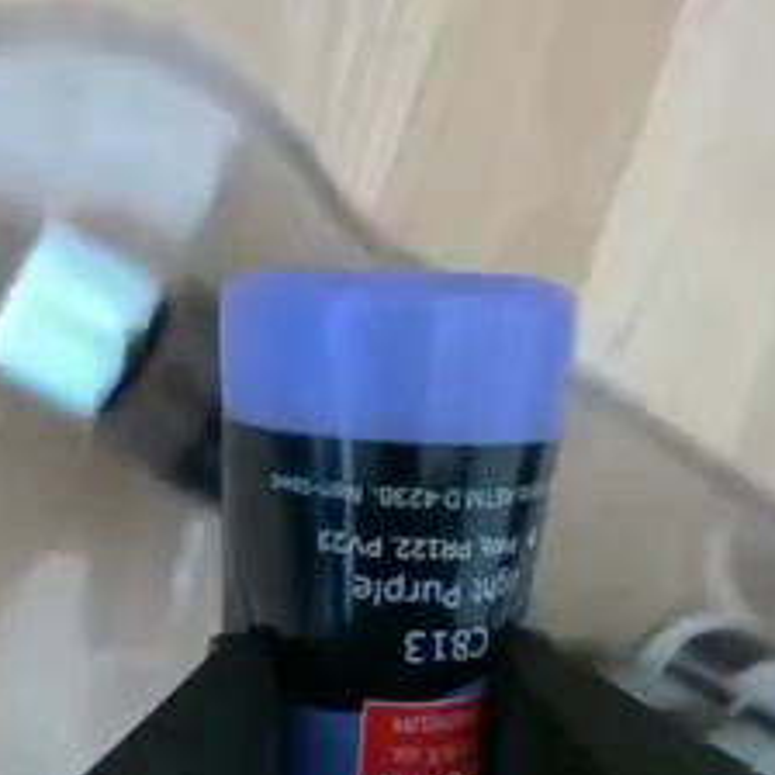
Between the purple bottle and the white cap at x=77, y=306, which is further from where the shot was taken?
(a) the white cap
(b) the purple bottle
(a)
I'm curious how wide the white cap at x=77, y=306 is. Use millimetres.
21 mm
